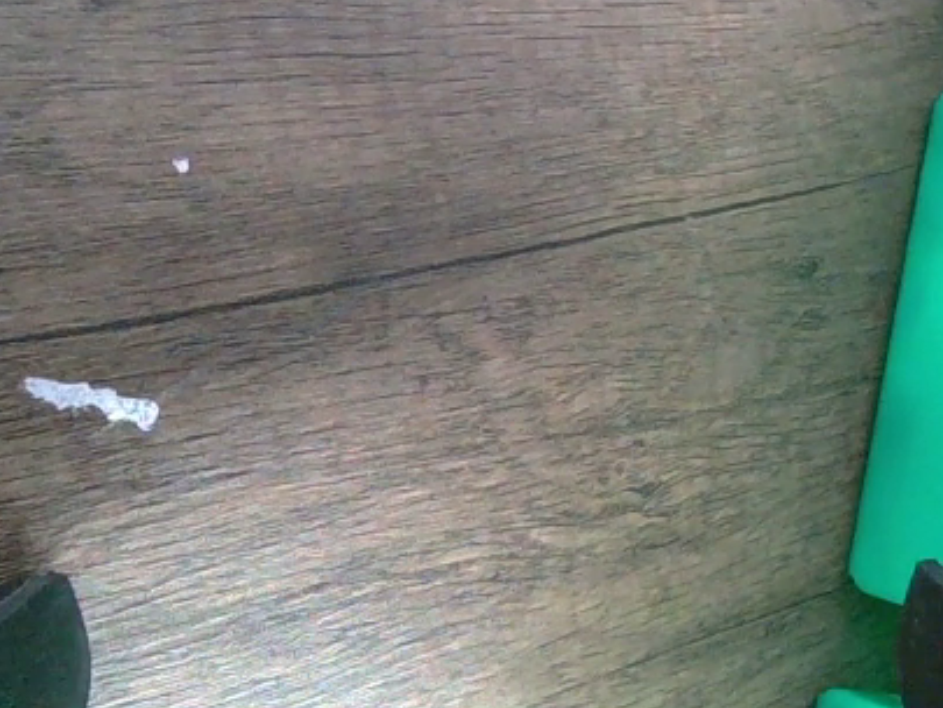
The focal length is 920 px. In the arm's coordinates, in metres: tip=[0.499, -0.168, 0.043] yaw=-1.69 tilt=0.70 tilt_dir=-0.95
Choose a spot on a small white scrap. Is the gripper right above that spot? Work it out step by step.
Small white scrap: at (71, 397)
Where the gripper would land: (366, 557)
Gap right in the picture ≈ -0.036 m
Gap up in the picture ≈ 0.023 m
Picture right, in the arm's axes = (cos(yaw), sin(yaw)) = (cos(-1.69), sin(-1.69)) = (-0.119, -0.993)
Picture up, in the arm's axes = (-sin(yaw), cos(yaw)) = (0.993, -0.119)
Move = gap right * picture right + gap up * picture up = -0.036 * (-0.119, -0.993) + 0.023 * (0.993, -0.119) = (0.027, 0.033) m
Goal = tip + move = (0.499, -0.168) + (0.027, 0.033) = (0.526, -0.135) m
Distance to move = sqrt(0.027^2 + 0.033^2) = 0.043 m
Lined up (within 0.02 m)? 0.043 >= 0.02, so no
